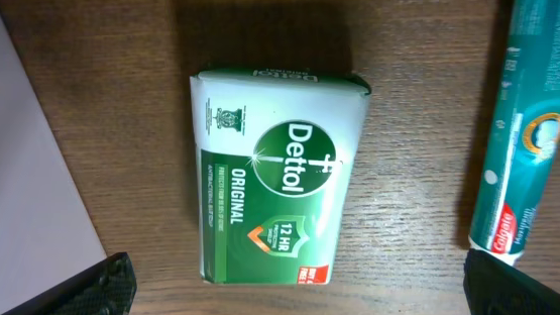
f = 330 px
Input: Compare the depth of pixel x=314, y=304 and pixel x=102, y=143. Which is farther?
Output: pixel x=314, y=304
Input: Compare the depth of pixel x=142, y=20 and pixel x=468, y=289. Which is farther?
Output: pixel x=142, y=20
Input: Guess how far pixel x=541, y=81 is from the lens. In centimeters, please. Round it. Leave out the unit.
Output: 11
